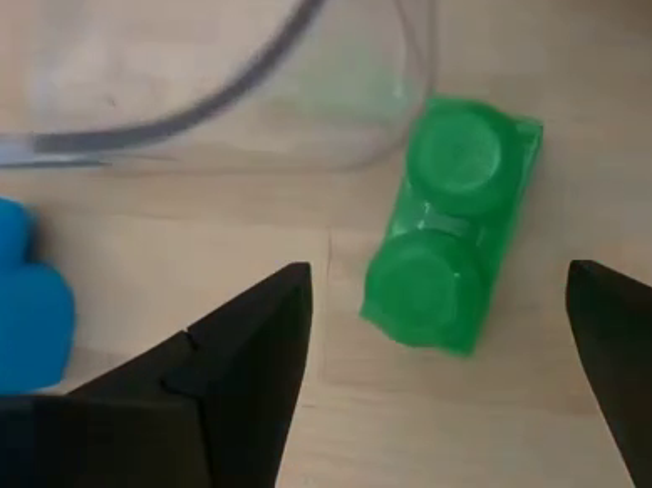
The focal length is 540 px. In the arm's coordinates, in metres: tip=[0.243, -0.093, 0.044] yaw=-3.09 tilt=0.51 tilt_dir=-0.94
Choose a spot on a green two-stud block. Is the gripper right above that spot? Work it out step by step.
Green two-stud block: at (450, 222)
Where the gripper would land: (450, 275)
Offset right in the picture ≈ -0.001 m
Offset up in the picture ≈ 0.012 m
Picture right, in the arm's axes = (cos(yaw), sin(yaw)) = (cos(-3.09), sin(-3.09)) = (-0.999, -0.052)
Picture up, in the arm's axes = (-sin(yaw), cos(yaw)) = (0.052, -0.999)
Move = offset right × picture right + offset up × picture up = -0.001 × (-0.999, -0.052) + 0.012 × (0.052, -0.999) = (0.002, -0.012) m
Target = tip + move = (0.243, -0.093) + (0.002, -0.012) = (0.245, -0.105) m
Length of the move = √(0.002² + (-0.012)²) = 0.012 m
Lined up (within 0.02 m)? 0.012 < 0.02, so yes
